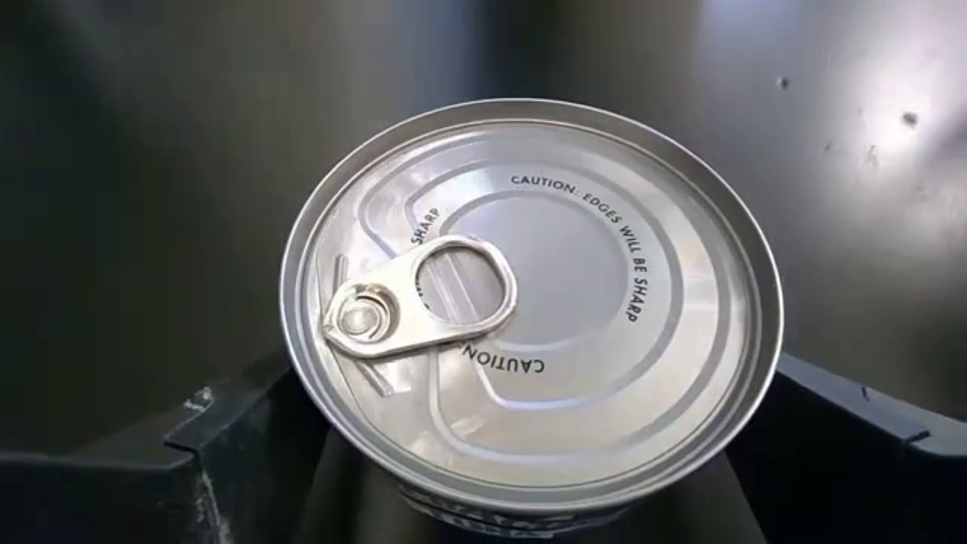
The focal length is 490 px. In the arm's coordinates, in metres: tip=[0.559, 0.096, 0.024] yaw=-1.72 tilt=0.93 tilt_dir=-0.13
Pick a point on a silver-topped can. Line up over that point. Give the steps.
Silver-topped can: pixel (529, 304)
Where the gripper would land: (528, 353)
Offset right in the picture ≈ -0.001 m
Offset up in the picture ≈ -0.002 m
Picture right, in the arm's axes = (cos(yaw), sin(yaw)) = (cos(-1.72), sin(-1.72)) = (-0.149, -0.989)
Picture up, in the arm's axes = (-sin(yaw), cos(yaw)) = (0.989, -0.149)
Move = offset right × picture right + offset up × picture up = -0.001 × (-0.149, -0.989) + (-0.002) × (0.989, -0.149) = (-0.002, 0.001) m
Target = tip + move = (0.559, 0.096) + (-0.002, 0.001) = (0.557, 0.097) m
Length of the move = √((-0.002)² + 0.001²) = 0.002 m
Lined up before the move (within 0.02 m)? 0.002 < 0.02, so yes
